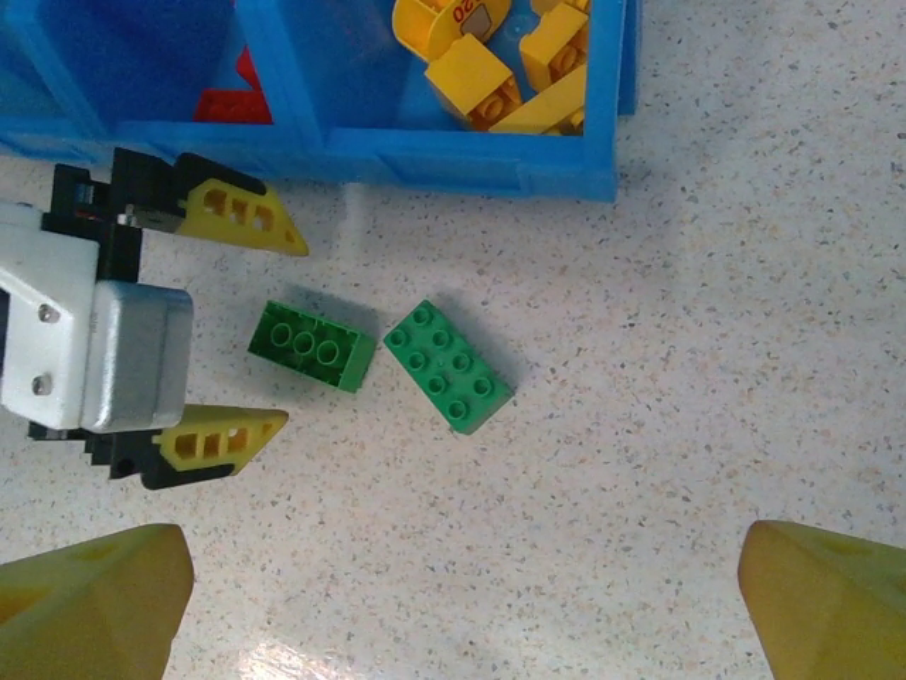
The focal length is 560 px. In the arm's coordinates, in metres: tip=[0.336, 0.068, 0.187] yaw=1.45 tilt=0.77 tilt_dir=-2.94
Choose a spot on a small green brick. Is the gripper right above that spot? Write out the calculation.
Small green brick: at (435, 354)
Where the gripper would land: (573, 513)
Offset right in the picture ≈ -0.061 m
Offset up in the picture ≈ 0.076 m
Picture right, in the arm's axes = (cos(yaw), sin(yaw)) = (cos(1.45), sin(1.45)) = (0.121, 0.993)
Picture up, in the arm's axes = (-sin(yaw), cos(yaw)) = (-0.993, 0.121)
Move = offset right · picture right + offset up · picture up = -0.061 · (0.121, 0.993) + 0.076 · (-0.993, 0.121) = (-0.083, -0.051) m
Target = tip + move = (0.336, 0.068) + (-0.083, -0.051) = (0.253, 0.017) m
Distance to move = √((-0.083)² + (-0.051)²) = 0.097 m
Lined up (within 0.02 m)? 0.097 ≥ 0.02, so no
